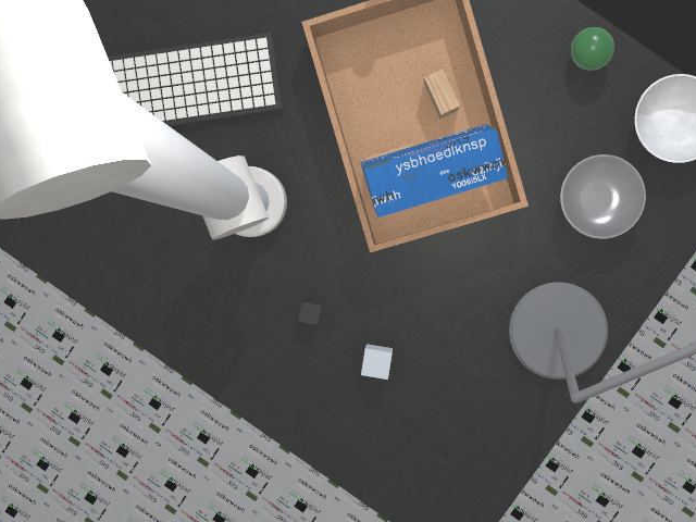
The depth of pixel [637, 345] exceeds that of the box located at [434, 170] by 0.70 m.
The distance separating the block located at [376, 361] and pixel [483, 317] is roughly 0.20 m.
The z-distance from the camera to the block located at [376, 361] is 1.19 m.
Measured point to point, the bowl located at [679, 117] and the box located at [434, 170] are 0.43 m apart.
